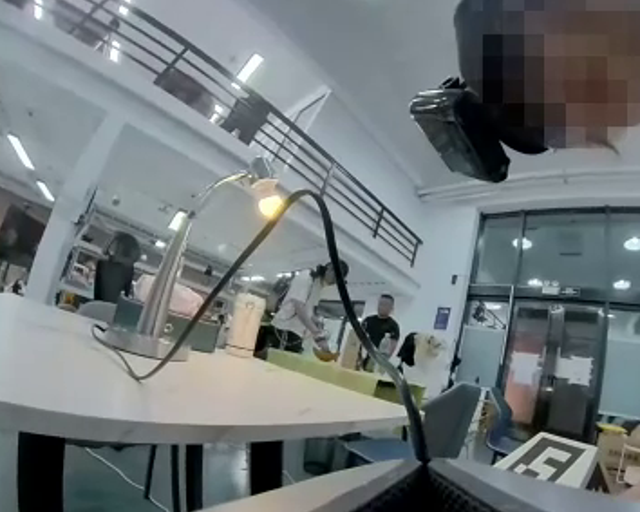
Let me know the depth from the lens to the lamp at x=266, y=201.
About 646 mm from the camera.
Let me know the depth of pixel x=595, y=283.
About 2887 mm from the camera.
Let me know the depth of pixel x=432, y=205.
About 6005 mm from the camera.
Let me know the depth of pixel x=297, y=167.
About 4303 mm from the camera.
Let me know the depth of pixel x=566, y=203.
About 3699 mm from the camera.
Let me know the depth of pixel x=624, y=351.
About 2119 mm from the camera.
